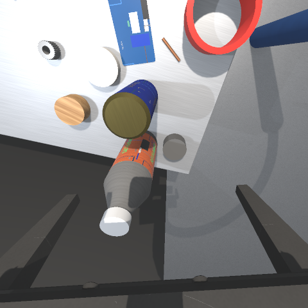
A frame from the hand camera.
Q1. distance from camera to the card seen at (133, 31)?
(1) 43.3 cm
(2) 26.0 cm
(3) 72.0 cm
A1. 2

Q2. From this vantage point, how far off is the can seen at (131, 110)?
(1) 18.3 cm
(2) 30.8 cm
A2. 1

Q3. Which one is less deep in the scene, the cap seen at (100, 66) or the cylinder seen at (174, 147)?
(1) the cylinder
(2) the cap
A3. 2

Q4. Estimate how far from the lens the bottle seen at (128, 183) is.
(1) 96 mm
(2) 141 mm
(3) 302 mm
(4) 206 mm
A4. 4

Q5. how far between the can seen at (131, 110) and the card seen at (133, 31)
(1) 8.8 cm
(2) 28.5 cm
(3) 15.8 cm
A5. 3

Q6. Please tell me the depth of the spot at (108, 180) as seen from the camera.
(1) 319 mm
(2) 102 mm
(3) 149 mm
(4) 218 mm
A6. 4

